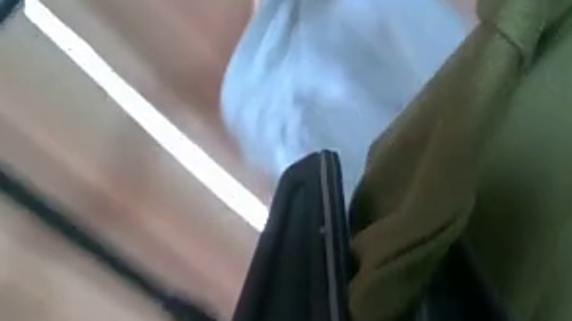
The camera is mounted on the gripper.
In the real scene, the spot at pixel (133, 74) and the spot at pixel (183, 178) are separated by 144 millimetres, point to point.
From where the picture was taken, the spot at pixel (183, 178) is about 797 millimetres away.
Along the camera's viewing axis, the spot at pixel (170, 193) is 797 millimetres out.
In this image, the depth of the spot at pixel (55, 158) is roughly 714 millimetres.
The actual distance between the spot at pixel (170, 193) and the spot at pixel (55, 158) is close to 146 millimetres.
The spot at pixel (139, 176) appears at a camera distance of 770 millimetres.
The 3D distance between the spot at pixel (168, 234) and the spot at pixel (139, 176) comes to 91 millimetres.
